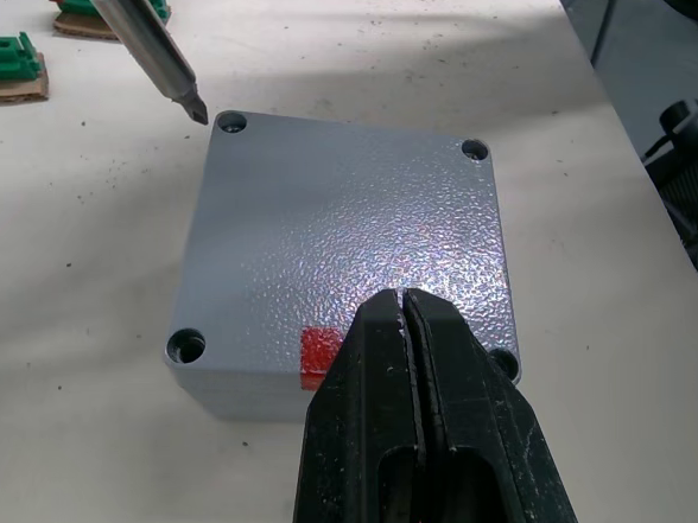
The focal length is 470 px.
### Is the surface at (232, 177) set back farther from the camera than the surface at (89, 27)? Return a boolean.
false

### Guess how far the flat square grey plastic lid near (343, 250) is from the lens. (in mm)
approx. 110 mm

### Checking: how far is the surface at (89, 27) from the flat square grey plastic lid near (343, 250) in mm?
approx. 186 mm

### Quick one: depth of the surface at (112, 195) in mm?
approx. 178 mm

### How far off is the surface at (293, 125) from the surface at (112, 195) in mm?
approx. 91 mm

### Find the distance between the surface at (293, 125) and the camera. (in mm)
approx. 128 mm

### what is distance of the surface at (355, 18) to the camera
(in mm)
approx. 244 mm

